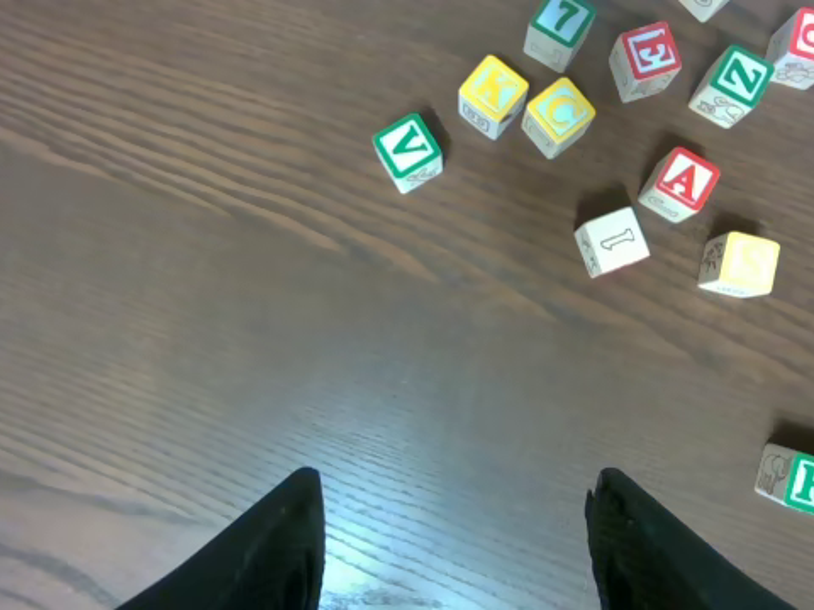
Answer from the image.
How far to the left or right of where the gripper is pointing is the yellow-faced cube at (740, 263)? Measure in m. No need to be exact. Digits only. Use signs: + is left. -0.16
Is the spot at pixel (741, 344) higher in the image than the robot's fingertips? yes
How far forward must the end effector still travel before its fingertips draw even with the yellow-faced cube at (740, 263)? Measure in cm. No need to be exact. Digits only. 22
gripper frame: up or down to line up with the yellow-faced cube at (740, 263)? down
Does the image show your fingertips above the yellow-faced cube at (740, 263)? no
